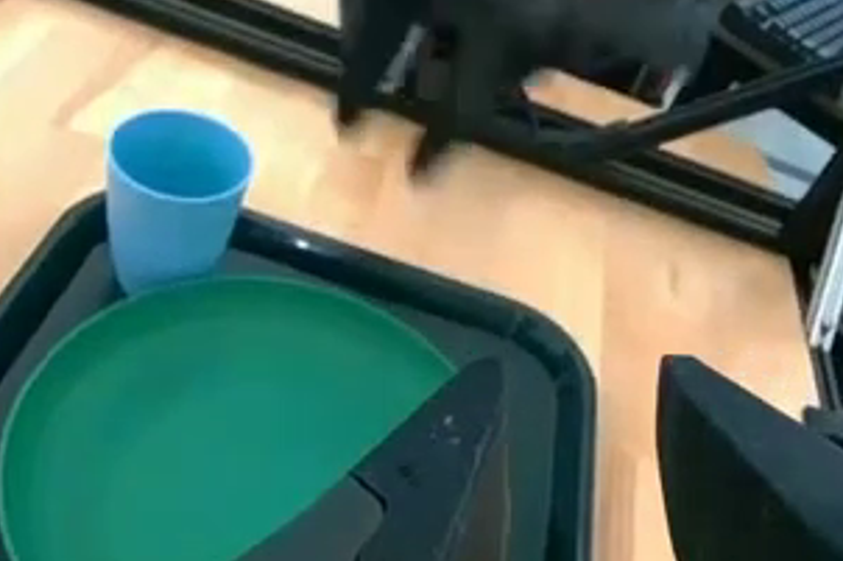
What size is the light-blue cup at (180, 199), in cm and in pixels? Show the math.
True span ≈ 9.7 cm
Edge pixels: (180, 113), (180, 280)
Span in the image = 280 - 113 = 167 px
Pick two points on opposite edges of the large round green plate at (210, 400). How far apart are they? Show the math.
True span ≈ 22.8 cm
Edge pixels: (6, 549), (358, 302)
Span in the image = sqrt((358 - 6)^2 + (549 - 302)^2) = 430 px
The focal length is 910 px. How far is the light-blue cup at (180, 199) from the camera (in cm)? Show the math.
Distance from the camera = focal length * true span / span in the image = 910 * 9.7 / 167 = 52.9 cm
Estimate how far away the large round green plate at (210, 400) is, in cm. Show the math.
Distance from the camera = focal length * true span / span in the image = 910 * 22.8 / 430 = 48.3 cm
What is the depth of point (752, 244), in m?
0.83
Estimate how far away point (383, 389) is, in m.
0.55
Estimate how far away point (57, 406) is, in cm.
46.7
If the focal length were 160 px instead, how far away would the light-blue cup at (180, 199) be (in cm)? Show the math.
Distance from the camera = focal length * true span / span in the image = 160 * 9.7 / 167 = 9.3 cm
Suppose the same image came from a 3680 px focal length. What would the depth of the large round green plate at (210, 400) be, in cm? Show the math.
Distance from the camera = focal length * true span / span in the image = 3680 * 22.8 / 430 = 195.1 cm
